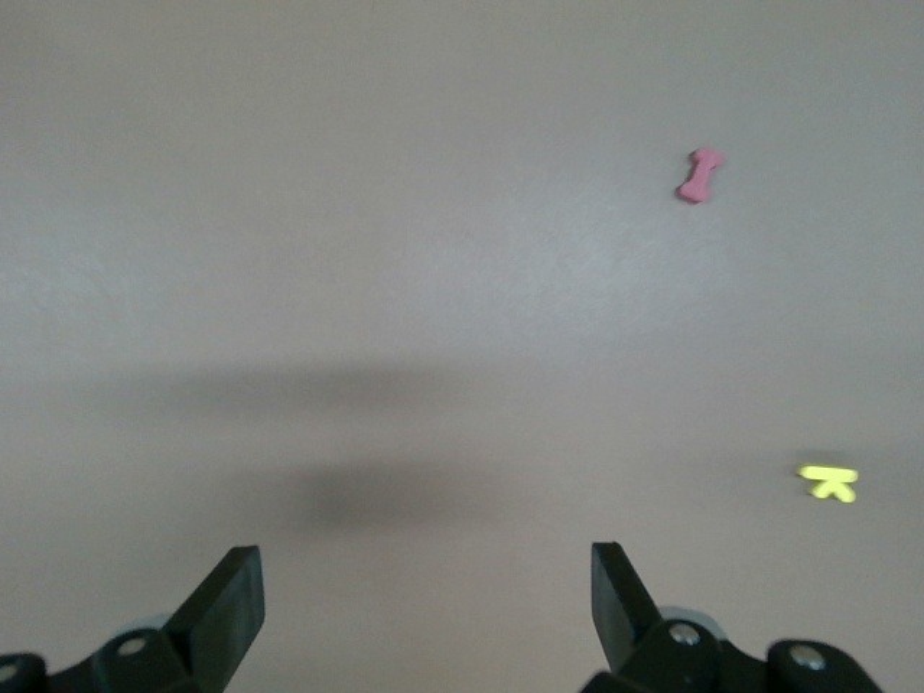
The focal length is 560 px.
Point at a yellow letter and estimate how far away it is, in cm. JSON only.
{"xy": [827, 481], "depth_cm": 34.5}
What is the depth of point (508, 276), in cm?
34.6
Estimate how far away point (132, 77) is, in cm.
34.0
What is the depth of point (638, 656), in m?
0.10
